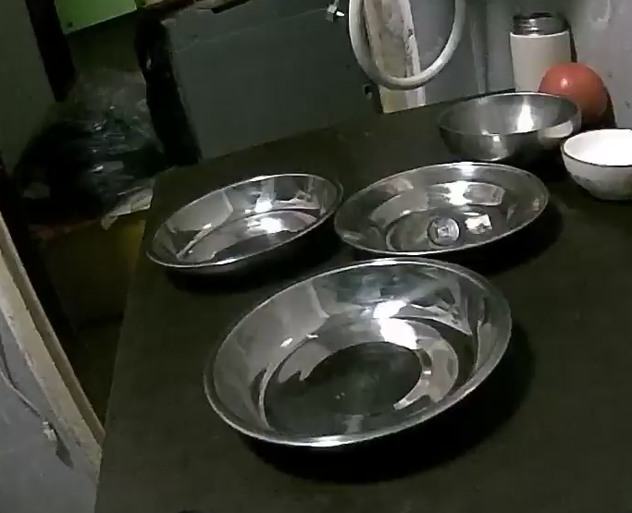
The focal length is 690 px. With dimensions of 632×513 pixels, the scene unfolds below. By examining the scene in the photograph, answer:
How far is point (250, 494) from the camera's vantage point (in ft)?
1.062

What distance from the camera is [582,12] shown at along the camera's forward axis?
66.5 cm

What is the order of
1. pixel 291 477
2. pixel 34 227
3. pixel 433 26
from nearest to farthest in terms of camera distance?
pixel 291 477, pixel 433 26, pixel 34 227

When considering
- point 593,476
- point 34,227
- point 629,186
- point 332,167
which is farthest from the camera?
point 34,227

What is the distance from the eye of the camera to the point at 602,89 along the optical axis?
2.123 ft

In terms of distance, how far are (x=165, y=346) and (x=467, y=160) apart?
0.296 metres

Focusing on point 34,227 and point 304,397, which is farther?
point 34,227

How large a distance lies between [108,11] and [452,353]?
80.18 inches

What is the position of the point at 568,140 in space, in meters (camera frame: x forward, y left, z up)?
(0.535, -0.204, 0.101)

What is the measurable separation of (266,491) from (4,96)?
211.5cm

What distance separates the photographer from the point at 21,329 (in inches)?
45.79

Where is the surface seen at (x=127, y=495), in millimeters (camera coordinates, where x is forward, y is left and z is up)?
(346, 106, -125)

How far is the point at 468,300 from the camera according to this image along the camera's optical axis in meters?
0.388

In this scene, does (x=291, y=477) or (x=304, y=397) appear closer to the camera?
(x=291, y=477)

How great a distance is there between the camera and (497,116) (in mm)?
629

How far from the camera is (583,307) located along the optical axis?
39.0cm

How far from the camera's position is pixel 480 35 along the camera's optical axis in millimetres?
1002

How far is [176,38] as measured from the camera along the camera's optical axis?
135.2cm

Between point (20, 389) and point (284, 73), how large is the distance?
2.666 ft

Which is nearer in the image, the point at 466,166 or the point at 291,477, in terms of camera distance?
the point at 291,477

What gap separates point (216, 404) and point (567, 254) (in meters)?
0.258

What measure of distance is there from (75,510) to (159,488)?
1162mm

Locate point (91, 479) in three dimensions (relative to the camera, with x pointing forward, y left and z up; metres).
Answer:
(1.312, 0.478, -0.438)
